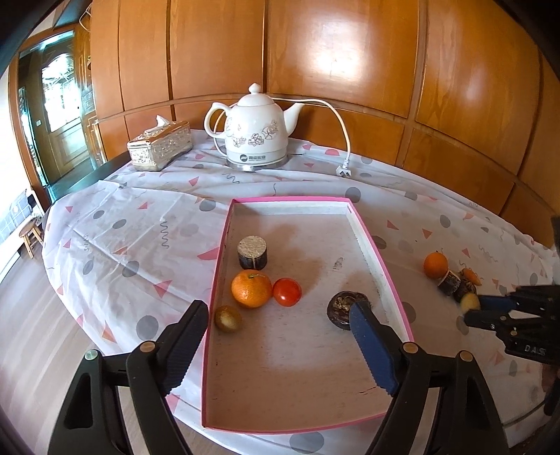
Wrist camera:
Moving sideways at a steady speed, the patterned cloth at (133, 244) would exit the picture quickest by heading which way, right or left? left
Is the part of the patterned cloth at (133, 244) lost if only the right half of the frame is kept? yes
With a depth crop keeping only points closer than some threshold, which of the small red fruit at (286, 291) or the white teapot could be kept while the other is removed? the small red fruit
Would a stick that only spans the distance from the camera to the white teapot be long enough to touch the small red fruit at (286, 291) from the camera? yes
